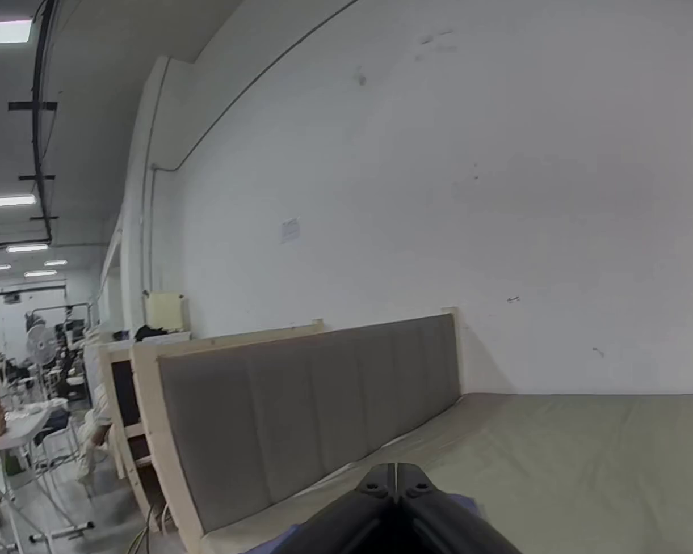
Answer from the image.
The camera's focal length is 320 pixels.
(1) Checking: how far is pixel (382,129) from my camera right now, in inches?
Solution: About 66.1 in
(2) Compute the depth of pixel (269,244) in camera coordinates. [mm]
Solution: About 2373 mm
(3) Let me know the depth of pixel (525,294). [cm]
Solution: About 113.7 cm
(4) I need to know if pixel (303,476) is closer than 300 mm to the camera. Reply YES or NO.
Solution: NO
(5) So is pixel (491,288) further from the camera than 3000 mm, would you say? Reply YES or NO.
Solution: NO
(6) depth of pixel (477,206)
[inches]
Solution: About 51.1 in
